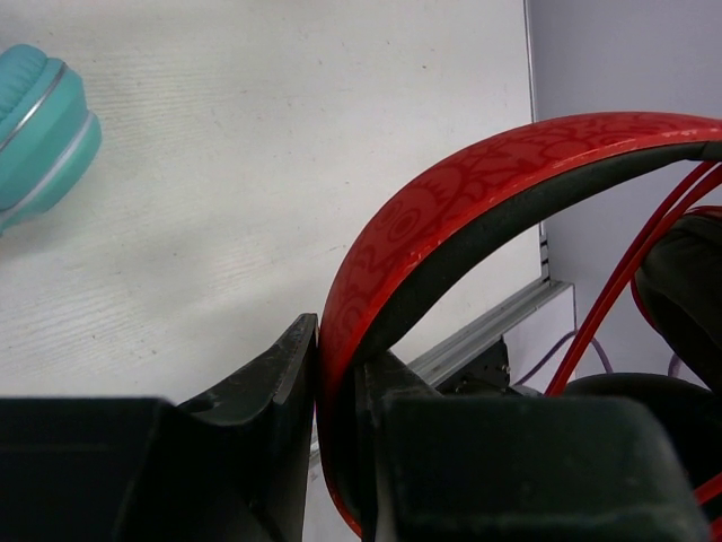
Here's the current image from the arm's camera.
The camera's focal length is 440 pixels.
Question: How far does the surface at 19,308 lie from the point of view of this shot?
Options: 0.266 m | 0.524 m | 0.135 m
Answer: 0.266 m

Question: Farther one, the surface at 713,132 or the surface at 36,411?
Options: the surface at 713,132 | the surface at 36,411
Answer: the surface at 713,132

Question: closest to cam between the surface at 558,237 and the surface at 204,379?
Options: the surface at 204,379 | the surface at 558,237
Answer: the surface at 204,379

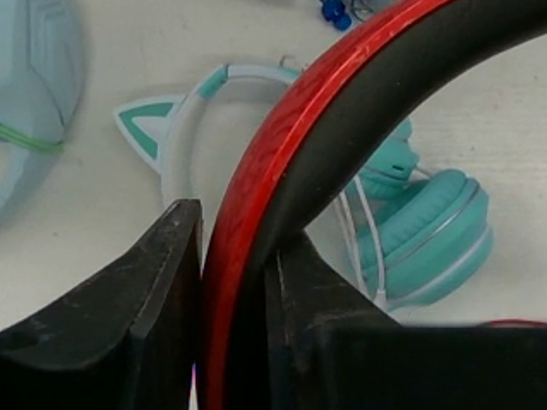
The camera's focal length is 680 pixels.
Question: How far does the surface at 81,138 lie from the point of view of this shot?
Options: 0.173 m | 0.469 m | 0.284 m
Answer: 0.469 m

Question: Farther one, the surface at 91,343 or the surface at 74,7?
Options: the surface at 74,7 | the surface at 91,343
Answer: the surface at 74,7

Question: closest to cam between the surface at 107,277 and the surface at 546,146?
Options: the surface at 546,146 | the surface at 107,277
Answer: the surface at 107,277

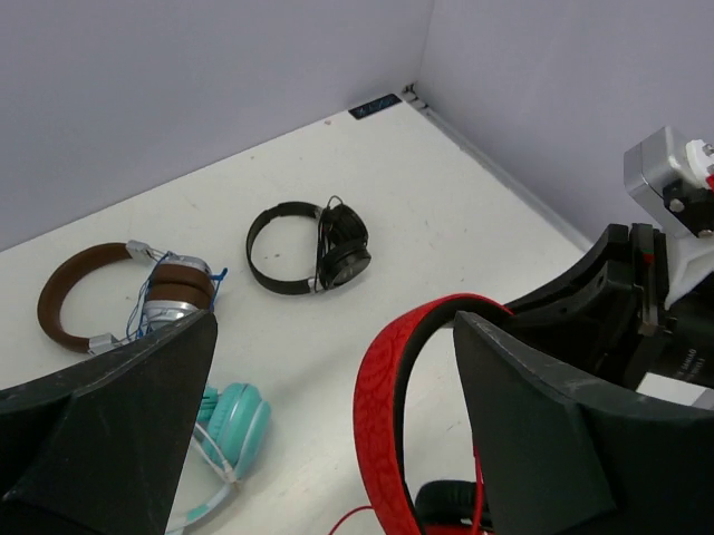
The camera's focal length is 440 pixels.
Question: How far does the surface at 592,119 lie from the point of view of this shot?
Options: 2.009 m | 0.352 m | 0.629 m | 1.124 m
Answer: 0.629 m

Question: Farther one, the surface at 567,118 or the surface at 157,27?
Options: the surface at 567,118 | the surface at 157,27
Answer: the surface at 567,118

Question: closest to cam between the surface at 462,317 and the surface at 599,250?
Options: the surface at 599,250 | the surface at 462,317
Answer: the surface at 462,317

